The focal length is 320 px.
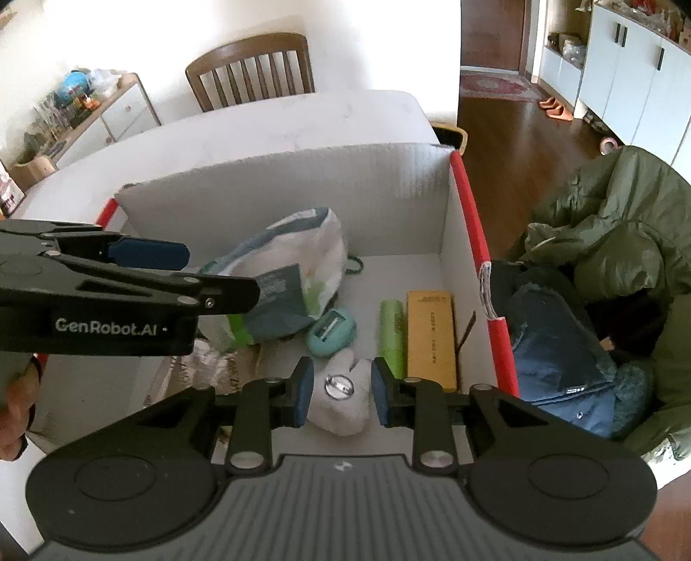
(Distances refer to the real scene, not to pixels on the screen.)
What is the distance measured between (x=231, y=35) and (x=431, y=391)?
51.74 inches

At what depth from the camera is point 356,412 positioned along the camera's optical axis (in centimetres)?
18.7

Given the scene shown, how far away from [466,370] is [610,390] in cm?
33.4

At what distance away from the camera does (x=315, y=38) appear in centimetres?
90.5

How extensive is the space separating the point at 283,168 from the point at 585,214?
21.28 inches

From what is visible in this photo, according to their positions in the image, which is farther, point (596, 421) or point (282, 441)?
point (596, 421)

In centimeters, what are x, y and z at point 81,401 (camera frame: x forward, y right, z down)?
(17.1, -19.5, 8.5)

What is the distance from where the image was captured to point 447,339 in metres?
0.19

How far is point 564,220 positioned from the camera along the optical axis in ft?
1.68

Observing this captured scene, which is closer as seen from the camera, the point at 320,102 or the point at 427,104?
the point at 320,102

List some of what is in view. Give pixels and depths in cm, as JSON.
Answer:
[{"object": "bag", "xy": [293, 268], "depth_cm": 18.6}, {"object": "wooden chair", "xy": [248, 48], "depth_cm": 83.9}, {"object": "open white cardboard box", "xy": [281, 181], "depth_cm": 21.8}, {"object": "teal pencil sharpener", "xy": [332, 332], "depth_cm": 22.1}, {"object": "green jacket", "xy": [613, 225], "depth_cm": 38.3}, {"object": "long yellow carton", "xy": [432, 337], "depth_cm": 19.6}]

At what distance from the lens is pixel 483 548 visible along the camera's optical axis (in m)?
0.03

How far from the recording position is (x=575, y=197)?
0.46 metres

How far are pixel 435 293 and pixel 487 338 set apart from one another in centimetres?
8.7

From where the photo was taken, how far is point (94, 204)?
430 mm

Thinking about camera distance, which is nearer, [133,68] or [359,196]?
[359,196]

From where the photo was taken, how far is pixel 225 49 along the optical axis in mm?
830

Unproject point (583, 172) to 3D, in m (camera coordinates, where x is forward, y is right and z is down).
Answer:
(0.433, 0.433, -0.207)
